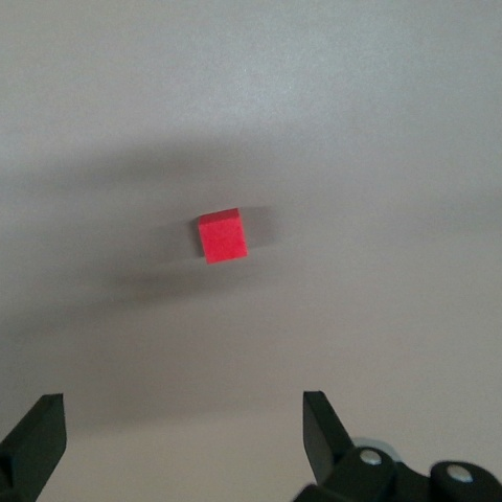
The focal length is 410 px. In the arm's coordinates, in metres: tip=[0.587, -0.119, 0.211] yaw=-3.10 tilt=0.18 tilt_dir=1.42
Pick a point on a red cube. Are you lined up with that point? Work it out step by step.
Red cube: at (222, 234)
Going straight down, the gripper lands at: (204, 259)
Gap right in the image ~ 0.015 m
Gap up in the image ~ 0.021 m
Image right, in the arm's axes = (cos(yaw), sin(yaw)) = (cos(-3.10), sin(-3.10)) = (-0.999, -0.042)
Image up, in the arm's axes = (-sin(yaw), cos(yaw)) = (0.042, -0.999)
Move = gap right * image right + gap up * image up = 0.015 * (-0.999, -0.042) + 0.021 * (0.042, -0.999) = (-0.014, -0.022) m
Target = tip + move = (0.587, -0.119) + (-0.014, -0.022) = (0.573, -0.141) m
Distance to move = sqrt((-0.014)**2 + (-0.022)**2) = 0.026 m
Lined up (within 0.02 m)? 0.026 >= 0.02, so no
